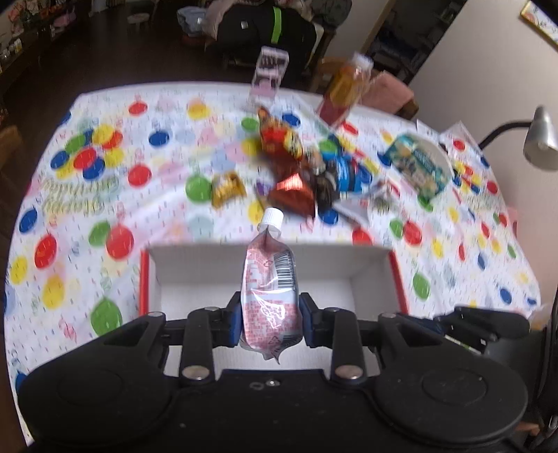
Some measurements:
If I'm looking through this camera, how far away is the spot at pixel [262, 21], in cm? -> 130.8 centimeters
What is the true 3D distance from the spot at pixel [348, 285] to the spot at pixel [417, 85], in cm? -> 122.7 centimeters
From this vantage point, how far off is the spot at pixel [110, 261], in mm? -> 294 millimeters
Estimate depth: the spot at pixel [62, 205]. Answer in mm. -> 301 millimeters
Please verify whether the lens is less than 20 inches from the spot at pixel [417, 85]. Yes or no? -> no
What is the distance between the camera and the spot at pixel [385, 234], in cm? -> 44.7 centimeters
